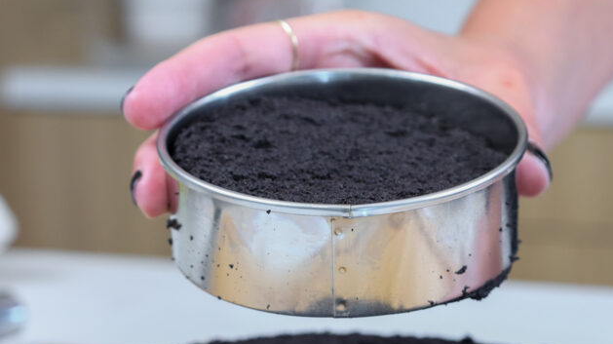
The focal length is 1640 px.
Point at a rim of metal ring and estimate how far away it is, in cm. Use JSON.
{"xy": [360, 207], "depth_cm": 45.8}
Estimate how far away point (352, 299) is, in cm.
47.3
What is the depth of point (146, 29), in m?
1.396
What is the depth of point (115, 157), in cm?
128.7
